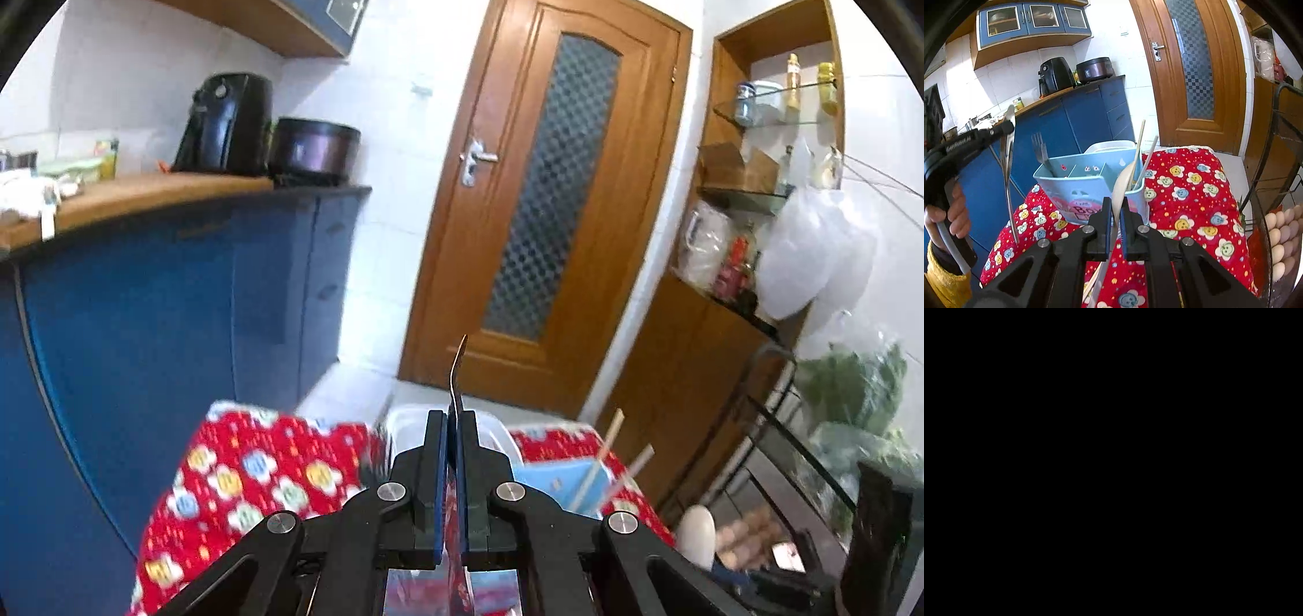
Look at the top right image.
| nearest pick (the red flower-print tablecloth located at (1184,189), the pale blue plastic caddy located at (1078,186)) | The pale blue plastic caddy. |
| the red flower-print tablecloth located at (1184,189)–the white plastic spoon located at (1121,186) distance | 24.4 centimetres. |
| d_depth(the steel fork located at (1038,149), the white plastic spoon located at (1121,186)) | 13.9 centimetres. |
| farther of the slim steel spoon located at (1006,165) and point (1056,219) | Point (1056,219). |
